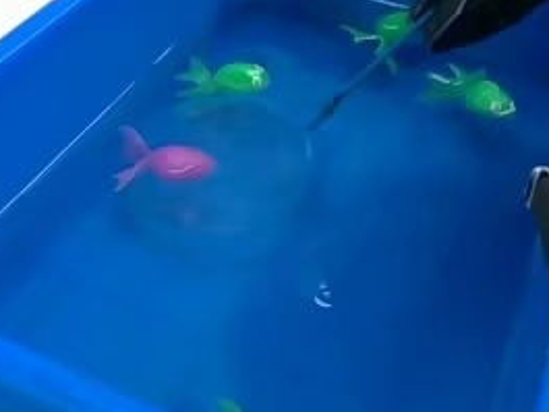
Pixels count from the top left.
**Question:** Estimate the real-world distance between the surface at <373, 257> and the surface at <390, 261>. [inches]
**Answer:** 0.2 inches

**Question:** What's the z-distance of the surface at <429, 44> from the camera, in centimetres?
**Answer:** 31.8 centimetres

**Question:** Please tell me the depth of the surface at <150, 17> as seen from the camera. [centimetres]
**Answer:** 31.3 centimetres

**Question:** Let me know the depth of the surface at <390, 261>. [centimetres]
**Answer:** 27.3 centimetres

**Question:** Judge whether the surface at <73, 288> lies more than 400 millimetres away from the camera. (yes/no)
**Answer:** no

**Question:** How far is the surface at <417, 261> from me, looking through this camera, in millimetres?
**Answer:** 273 millimetres

